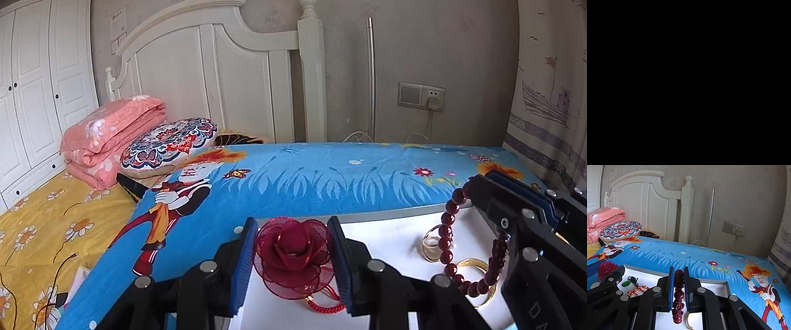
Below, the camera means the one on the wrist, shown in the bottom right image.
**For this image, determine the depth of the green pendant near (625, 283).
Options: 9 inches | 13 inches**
9 inches

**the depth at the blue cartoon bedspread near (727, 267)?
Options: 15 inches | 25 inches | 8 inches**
15 inches

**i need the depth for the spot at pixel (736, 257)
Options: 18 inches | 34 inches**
18 inches

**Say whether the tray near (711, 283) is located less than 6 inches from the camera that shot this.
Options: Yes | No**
No

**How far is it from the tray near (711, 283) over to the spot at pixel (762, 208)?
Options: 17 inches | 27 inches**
27 inches

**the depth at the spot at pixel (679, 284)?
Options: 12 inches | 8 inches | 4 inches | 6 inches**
4 inches

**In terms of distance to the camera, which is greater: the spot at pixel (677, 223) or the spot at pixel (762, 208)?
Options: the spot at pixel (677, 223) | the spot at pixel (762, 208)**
the spot at pixel (677, 223)

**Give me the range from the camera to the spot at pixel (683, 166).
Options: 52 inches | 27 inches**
27 inches

